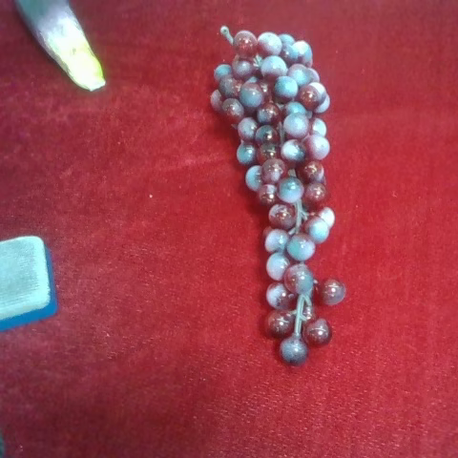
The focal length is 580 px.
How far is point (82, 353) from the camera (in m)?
0.359
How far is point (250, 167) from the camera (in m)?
0.414
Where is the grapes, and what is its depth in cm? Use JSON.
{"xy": [284, 180], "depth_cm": 37.0}
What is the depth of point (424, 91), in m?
0.460
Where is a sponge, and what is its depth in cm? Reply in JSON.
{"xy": [20, 277], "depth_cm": 36.1}
